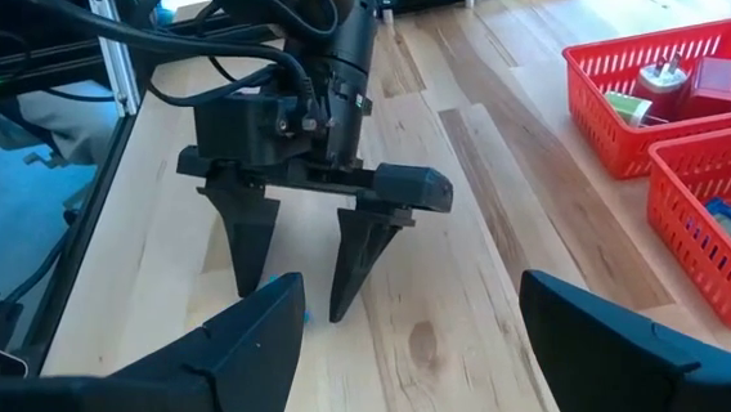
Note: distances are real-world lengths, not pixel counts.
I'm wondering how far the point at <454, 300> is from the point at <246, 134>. They're about 162mm apart.
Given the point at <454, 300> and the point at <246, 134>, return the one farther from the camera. That's the point at <454, 300>.
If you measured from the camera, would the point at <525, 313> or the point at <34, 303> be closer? The point at <525, 313>, it seems.
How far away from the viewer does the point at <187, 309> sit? 293mm from the camera.
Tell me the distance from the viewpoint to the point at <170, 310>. It's about 295mm away.
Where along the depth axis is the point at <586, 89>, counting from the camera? Its depth is about 307mm.
